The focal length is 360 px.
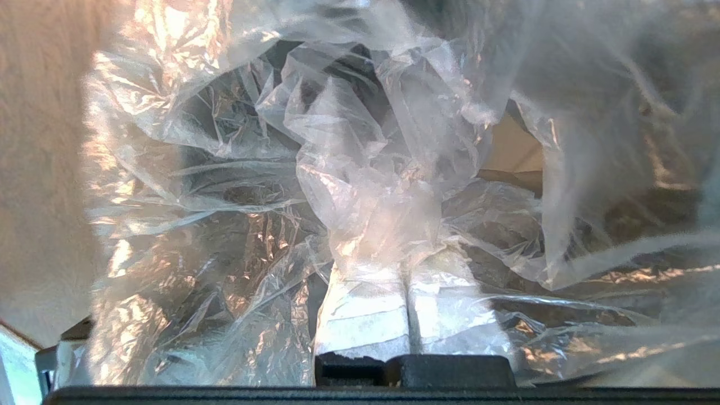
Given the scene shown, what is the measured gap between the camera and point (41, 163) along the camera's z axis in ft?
2.35

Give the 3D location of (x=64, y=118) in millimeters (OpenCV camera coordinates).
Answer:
(-547, -154, 656)

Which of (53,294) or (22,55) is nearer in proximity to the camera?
(22,55)

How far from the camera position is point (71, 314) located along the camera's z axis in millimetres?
865

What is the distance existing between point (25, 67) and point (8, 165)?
246 millimetres

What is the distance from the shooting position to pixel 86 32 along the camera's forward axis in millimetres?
574

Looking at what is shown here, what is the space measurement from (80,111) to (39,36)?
5.31 inches

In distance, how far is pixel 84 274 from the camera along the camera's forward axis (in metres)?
0.79

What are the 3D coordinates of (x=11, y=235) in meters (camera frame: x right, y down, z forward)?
(-0.830, 0.079, 0.847)

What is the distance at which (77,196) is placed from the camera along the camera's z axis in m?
0.71

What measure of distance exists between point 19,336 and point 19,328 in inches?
1.30

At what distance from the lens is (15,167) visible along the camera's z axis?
754 millimetres

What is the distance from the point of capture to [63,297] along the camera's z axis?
85.3 centimetres

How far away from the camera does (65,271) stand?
813 millimetres

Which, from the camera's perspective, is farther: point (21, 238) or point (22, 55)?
point (21, 238)

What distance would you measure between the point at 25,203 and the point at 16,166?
8.5 cm
